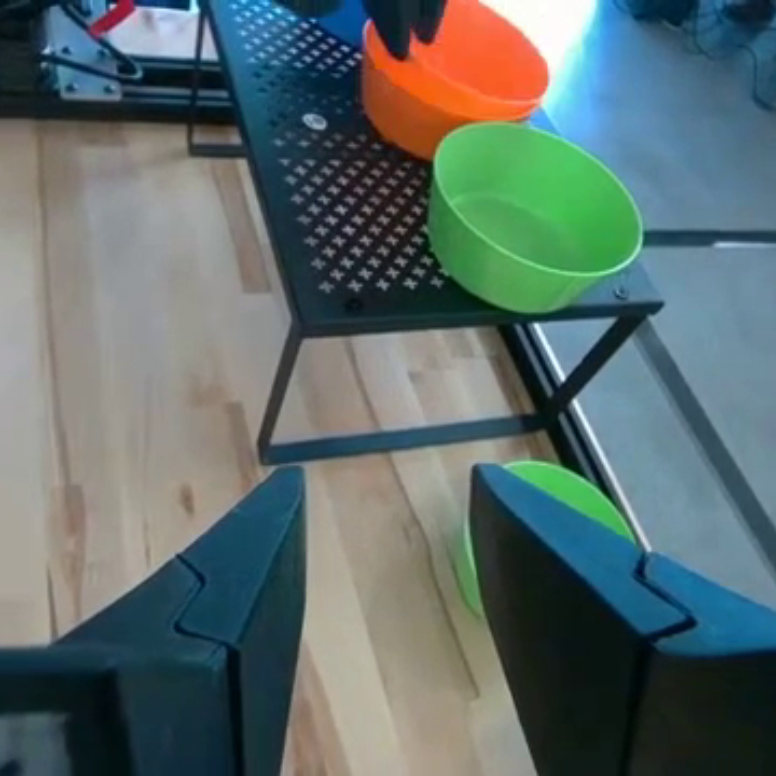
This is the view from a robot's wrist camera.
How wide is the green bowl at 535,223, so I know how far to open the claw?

~11.6 centimetres.

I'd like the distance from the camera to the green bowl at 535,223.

~42.5 centimetres.

